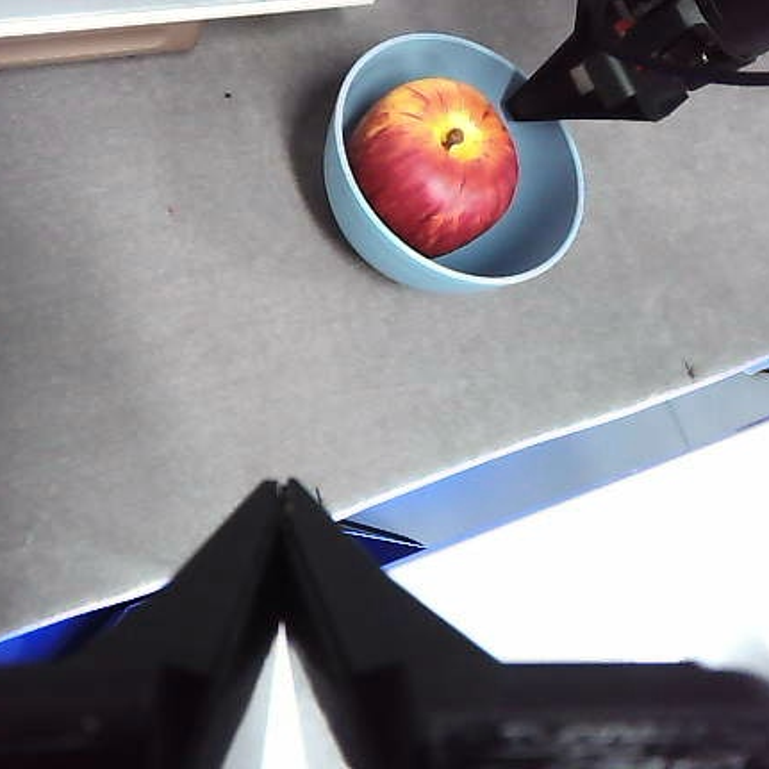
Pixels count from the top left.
is the gripper right of the blue bowl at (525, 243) -> No
Given the gripper's current pointing direction, how far ahead of the fingertips is the blue bowl, in centimetres? Just the number. -> 24.6
